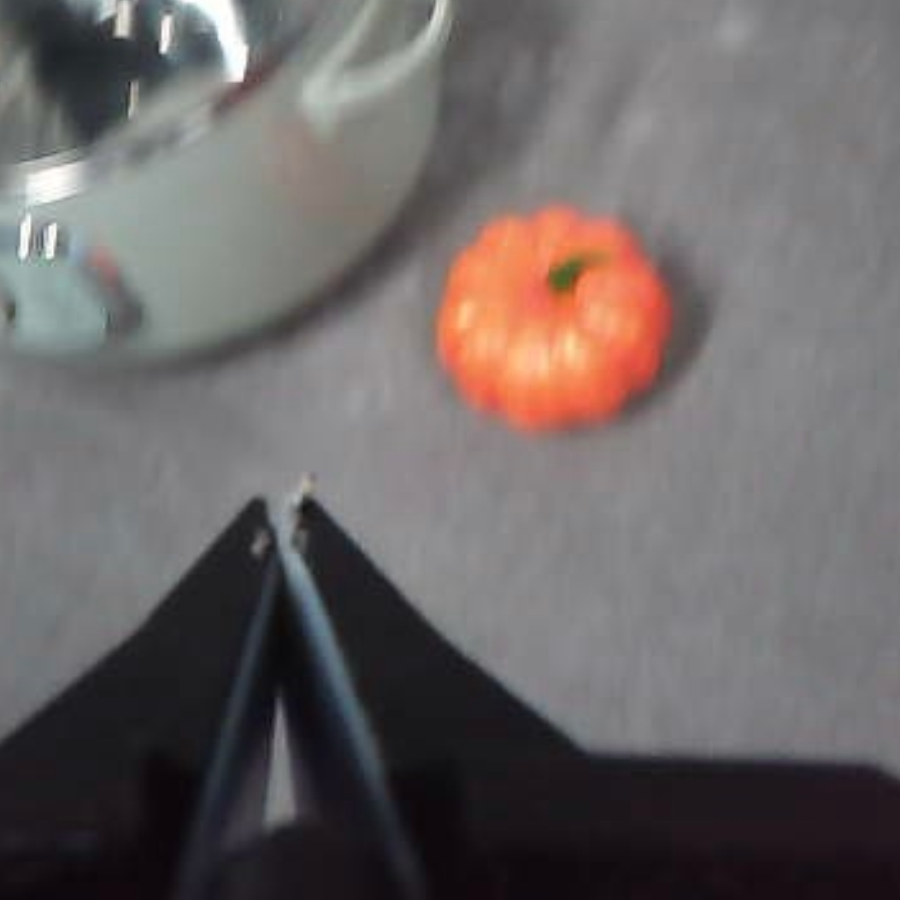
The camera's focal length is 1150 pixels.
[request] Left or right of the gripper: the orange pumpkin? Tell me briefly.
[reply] Right, as far as I can tell.
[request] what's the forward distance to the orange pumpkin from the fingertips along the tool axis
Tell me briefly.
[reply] Something like 25.8 centimetres.
